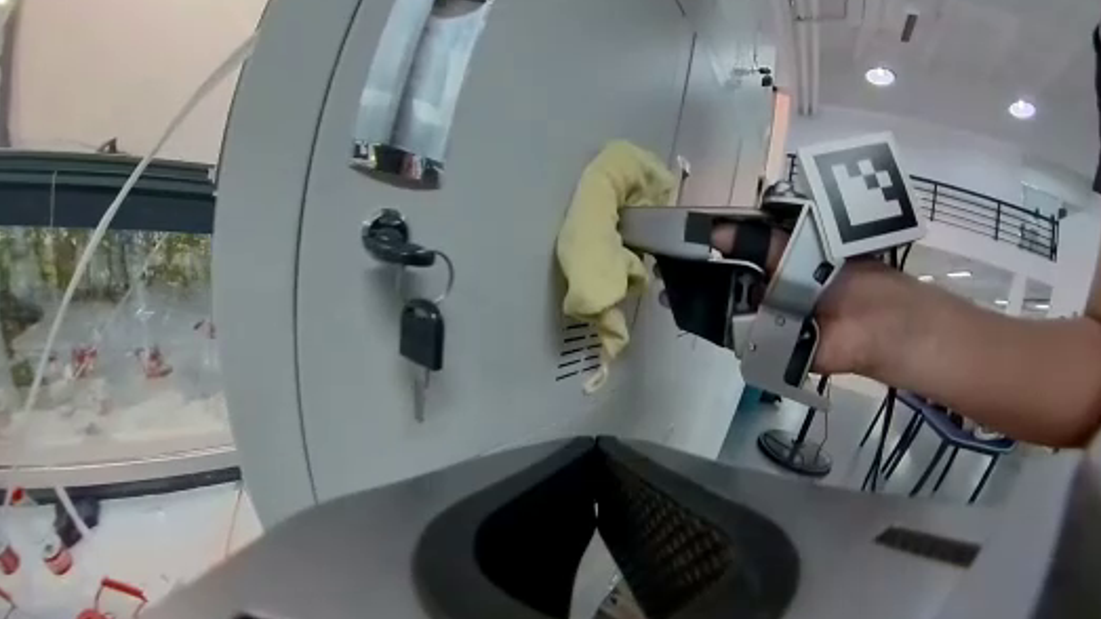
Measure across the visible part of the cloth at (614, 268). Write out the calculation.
Physical span ≈ 6.0 cm
Opposite edges: (556, 250), (646, 279)
Span in pixels = √((646 - 556)² + (279 - 250)²) = 95 px
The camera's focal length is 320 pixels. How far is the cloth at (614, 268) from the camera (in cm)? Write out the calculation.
Distance from the camera = focal length · physical span / span in pixels = 320 · 6.0 / 95 = 20.2 cm
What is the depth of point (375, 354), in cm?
12.9
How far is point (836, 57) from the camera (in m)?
3.478
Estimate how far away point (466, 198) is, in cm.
14.9
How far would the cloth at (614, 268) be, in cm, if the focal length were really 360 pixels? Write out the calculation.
Distance from the camera = focal length · physical span / span in pixels = 360 · 6.0 / 95 = 22.7 cm
